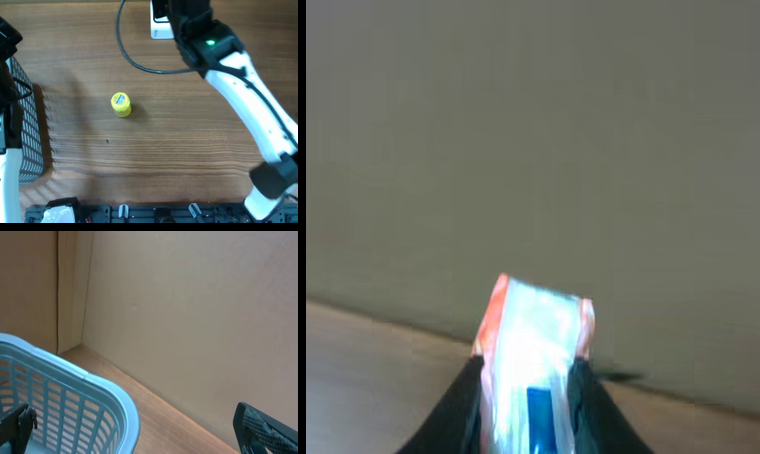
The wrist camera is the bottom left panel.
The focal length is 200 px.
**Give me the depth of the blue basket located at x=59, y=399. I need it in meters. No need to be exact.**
The depth is 0.34 m.

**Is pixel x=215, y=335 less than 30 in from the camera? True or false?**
True.

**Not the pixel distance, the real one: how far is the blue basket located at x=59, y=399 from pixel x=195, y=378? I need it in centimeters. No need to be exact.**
My estimate is 38 cm.

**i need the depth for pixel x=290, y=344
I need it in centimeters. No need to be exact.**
About 43 cm from the camera.

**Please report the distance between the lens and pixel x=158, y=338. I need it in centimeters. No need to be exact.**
Maybe 60 cm.

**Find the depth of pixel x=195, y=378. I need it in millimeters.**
I'd say 588 mm.

